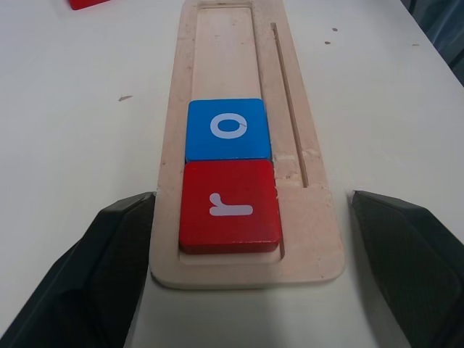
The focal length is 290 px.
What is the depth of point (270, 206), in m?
0.086
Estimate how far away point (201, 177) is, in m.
0.093
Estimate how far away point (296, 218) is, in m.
0.089
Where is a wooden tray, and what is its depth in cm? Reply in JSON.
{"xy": [235, 50], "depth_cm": 14.2}
